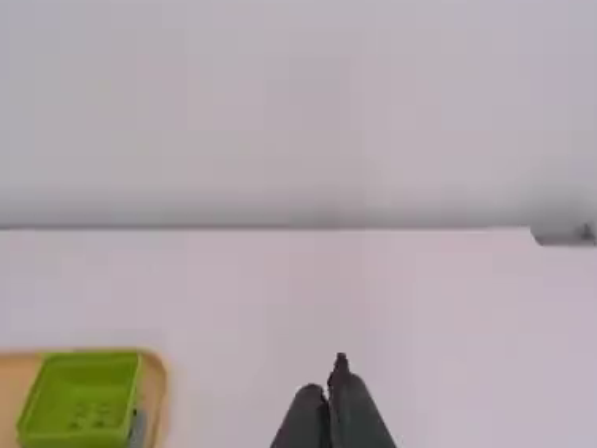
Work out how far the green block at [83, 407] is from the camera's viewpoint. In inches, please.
15.9
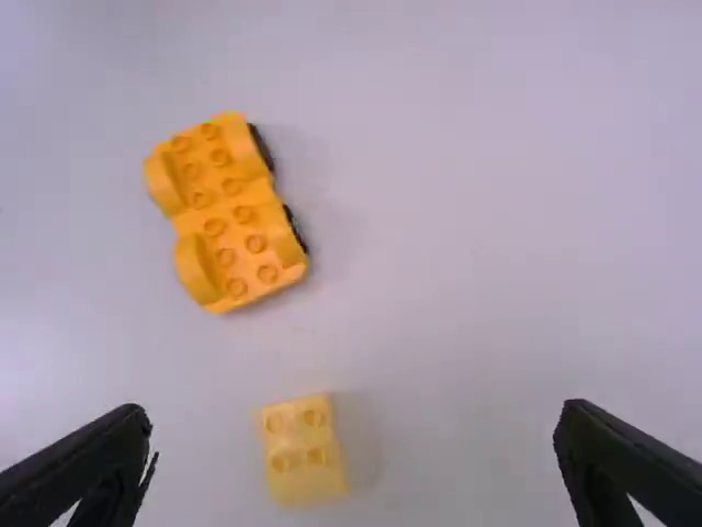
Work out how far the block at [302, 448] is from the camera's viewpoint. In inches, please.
7.4
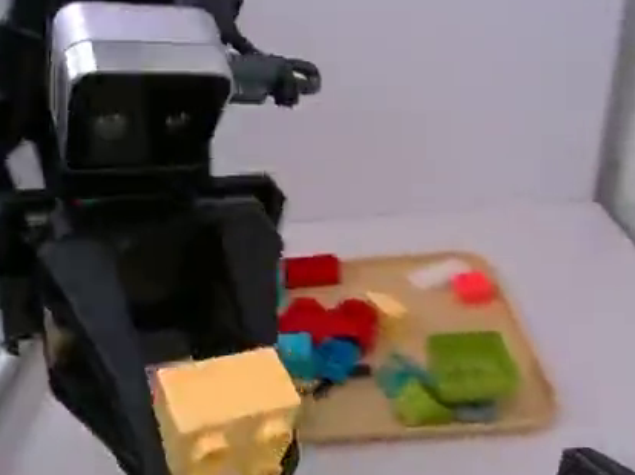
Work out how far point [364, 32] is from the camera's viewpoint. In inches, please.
28.4
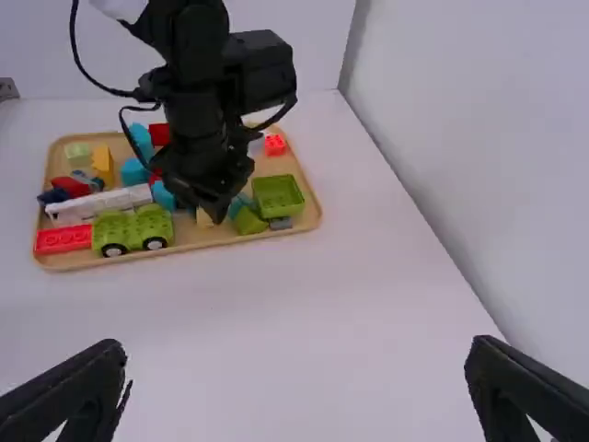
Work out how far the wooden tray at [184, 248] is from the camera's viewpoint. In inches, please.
18.4
